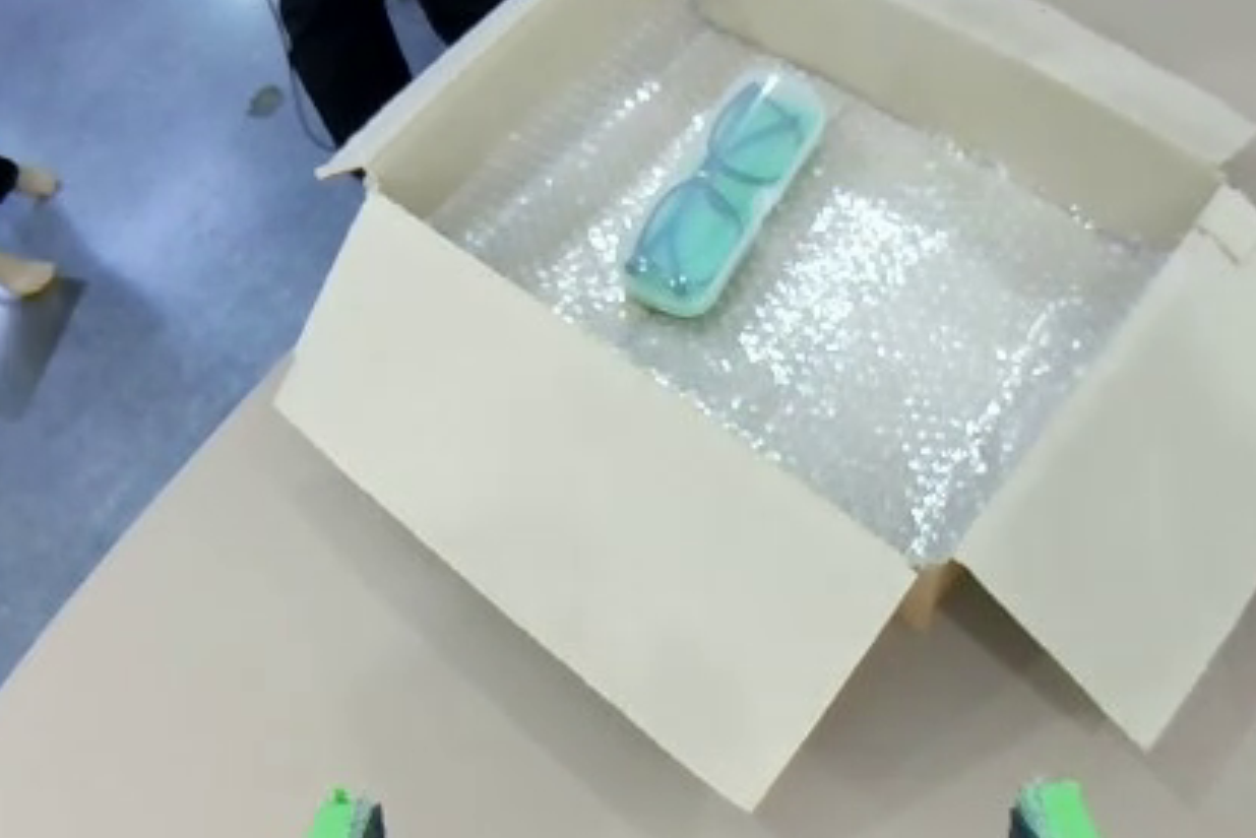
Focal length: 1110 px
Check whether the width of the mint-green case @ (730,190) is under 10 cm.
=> Yep.
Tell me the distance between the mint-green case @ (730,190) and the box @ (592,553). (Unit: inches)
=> 9.2 in.
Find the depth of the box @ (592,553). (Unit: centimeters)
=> 48.5 cm.
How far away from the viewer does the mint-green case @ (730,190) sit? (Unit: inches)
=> 23.3 in.
